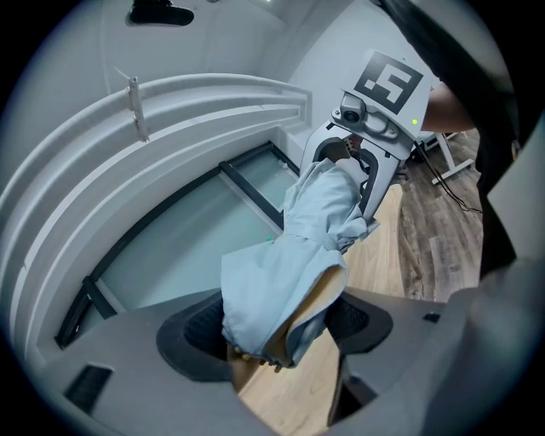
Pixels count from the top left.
[request] Please tell me the depth of the point at <215, 175> as seen from the camera.
[reply] 1272 millimetres
[request] The point at <215, 300> vs the point at <243, 195>, which is nearer the lens?
[reply] the point at <215, 300>
[request] What's the distance between the point at <243, 195> and the point at <237, 287>?
[reply] 1324 millimetres
[request] Quick check: how far is the point at <205, 298> from the point at <215, 175>?
[reply] 1430 millimetres
[request] nearer the camera? the point at <237, 287> or the point at <218, 226>
[reply] the point at <237, 287>
